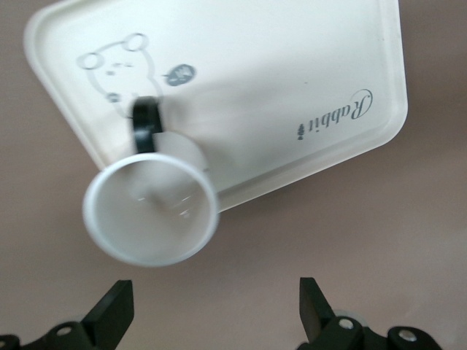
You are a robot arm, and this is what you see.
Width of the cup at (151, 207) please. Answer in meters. About 0.088 metres.
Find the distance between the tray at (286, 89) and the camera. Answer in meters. About 0.273 metres.
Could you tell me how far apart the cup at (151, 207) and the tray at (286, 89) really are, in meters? About 0.177 metres.
